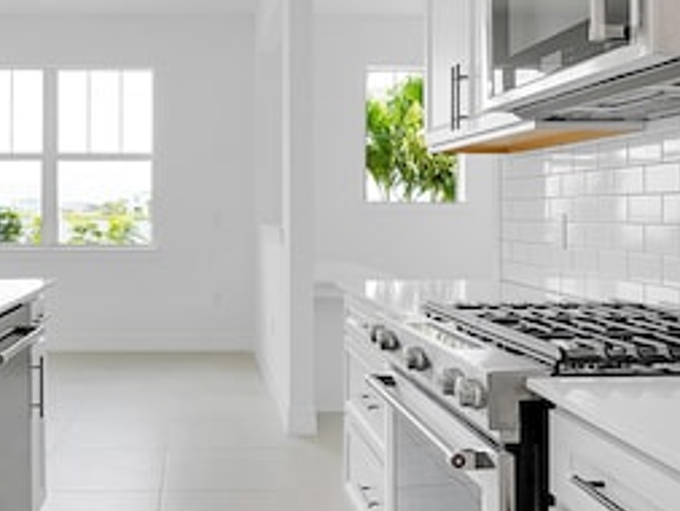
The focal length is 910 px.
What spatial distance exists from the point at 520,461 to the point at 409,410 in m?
0.61

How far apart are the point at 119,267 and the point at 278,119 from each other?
189cm

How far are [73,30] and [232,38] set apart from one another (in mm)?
1292

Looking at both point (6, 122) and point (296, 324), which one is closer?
point (296, 324)

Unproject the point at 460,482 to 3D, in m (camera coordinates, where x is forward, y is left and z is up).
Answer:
(1.76, -0.21, -0.41)

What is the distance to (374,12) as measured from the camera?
7537 millimetres

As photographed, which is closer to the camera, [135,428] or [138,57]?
[135,428]

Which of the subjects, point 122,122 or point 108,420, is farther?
point 122,122

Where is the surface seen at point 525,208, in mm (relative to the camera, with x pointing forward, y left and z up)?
(3235, -616, 166)

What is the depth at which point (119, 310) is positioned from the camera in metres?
7.23

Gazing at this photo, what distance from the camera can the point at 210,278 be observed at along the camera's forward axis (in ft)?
24.1

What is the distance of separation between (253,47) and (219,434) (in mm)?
3678

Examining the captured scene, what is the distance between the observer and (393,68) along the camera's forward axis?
25.5ft

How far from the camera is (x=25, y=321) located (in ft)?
9.05

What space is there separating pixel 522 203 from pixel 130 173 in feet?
15.5

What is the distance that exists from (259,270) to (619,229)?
4.50m

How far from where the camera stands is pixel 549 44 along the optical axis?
2002mm

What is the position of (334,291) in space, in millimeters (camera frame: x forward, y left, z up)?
(5220, 48, -198)

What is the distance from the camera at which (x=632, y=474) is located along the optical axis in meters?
1.26

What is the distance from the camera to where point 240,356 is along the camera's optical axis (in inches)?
280

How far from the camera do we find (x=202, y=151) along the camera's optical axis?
7.29m

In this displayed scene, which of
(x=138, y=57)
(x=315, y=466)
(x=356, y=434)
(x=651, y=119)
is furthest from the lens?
(x=138, y=57)

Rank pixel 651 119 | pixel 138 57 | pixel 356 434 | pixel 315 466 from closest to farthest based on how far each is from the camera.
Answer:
pixel 651 119 → pixel 356 434 → pixel 315 466 → pixel 138 57
